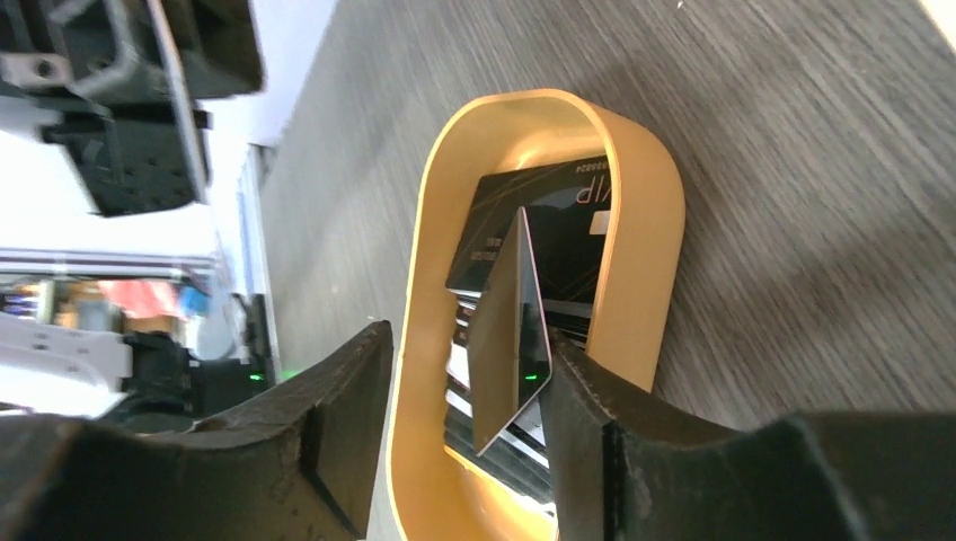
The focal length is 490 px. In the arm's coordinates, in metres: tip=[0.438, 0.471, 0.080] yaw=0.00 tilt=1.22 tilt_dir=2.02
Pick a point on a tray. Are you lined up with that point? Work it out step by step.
Tray: pixel (515, 130)
Spot straight below the gripper: (493, 335)
Offset right in the picture ~ -0.010 m (as if seen from straight overhead; perspective puts the point's pixel right of the landing spot)
Offset up in the picture ~ 0.079 m
Picture right, in the arm's axes = (cos(yaw), sin(yaw)) = (cos(0.00), sin(0.00)) = (1.000, 0.000)
Picture up, in the arm's axes = (-sin(yaw), cos(yaw)) = (0.000, 1.000)
Move = offset right * picture right + offset up * picture up = -0.010 * (1.000, 0.000) + 0.079 * (0.000, 1.000) = (-0.010, 0.079) m
Target = tip + move = (0.438, 0.471) + (-0.010, 0.079) = (0.428, 0.550) m
Length of the move = sqrt((-0.010)**2 + 0.079**2) = 0.080 m
Lined up (within 0.02 m)? 0.080 >= 0.02, so no
